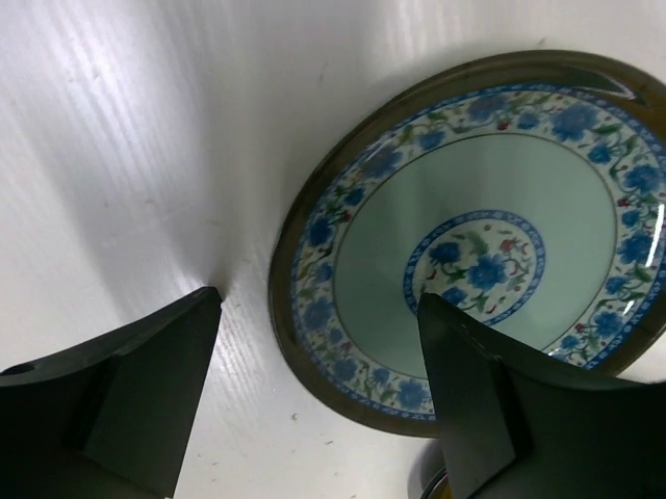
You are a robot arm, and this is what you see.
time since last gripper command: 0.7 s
Operator: How far ahead along the tool axis is the grey-blue patterned plate at x=479, y=251 from the TCP? Report lengths in m.
Robot: 0.012 m
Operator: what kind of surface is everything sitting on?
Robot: it's a shiny, whitish surface with some small marks on it.
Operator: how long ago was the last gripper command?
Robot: the last gripper command was 0.7 s ago.
Operator: lateral offset of the grey-blue patterned plate at x=479, y=251 from the gripper fingers? Report lengths in m.
Robot: 0.058 m right
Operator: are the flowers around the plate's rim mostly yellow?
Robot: no, they're mostly blue
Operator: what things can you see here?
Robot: a floral plate, part of a round metallic-rimmed object, two black gripper fingers
